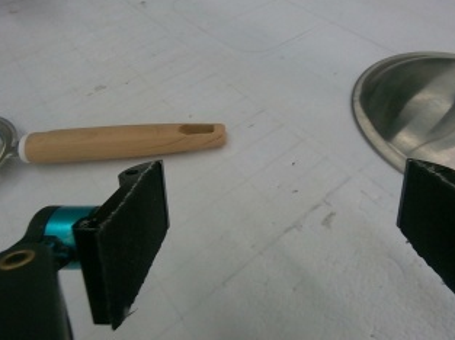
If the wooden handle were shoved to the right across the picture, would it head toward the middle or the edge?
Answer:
The middle.
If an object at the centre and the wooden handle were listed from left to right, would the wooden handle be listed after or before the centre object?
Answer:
Before.
